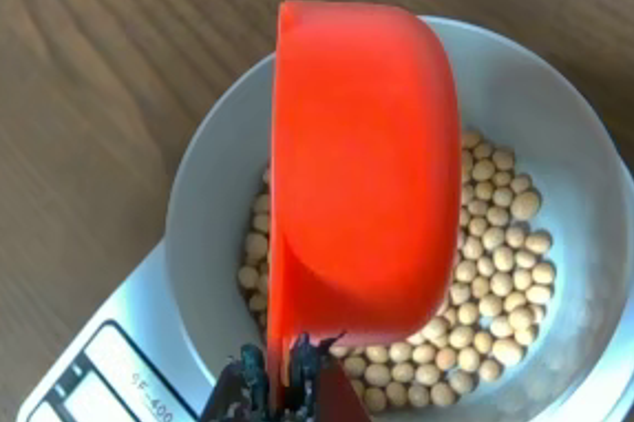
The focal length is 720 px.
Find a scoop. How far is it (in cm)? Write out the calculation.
Position in the image: (363, 91)
Endpoints: (273, 186), (458, 190)
Size in pixels = √((458 - 273)² + (190 - 186)²) = 185 px
Real size ≈ 2.7 cm
Distance from the camera = focal length · real size / size in pixels = 720 · 2.7 / 185 = 10.5 cm
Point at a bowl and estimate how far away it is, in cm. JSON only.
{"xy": [520, 102], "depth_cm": 19.8}
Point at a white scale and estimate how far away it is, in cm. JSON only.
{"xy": [107, 418], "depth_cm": 25.8}
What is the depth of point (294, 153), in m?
0.10
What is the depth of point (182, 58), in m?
0.32
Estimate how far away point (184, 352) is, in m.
0.25
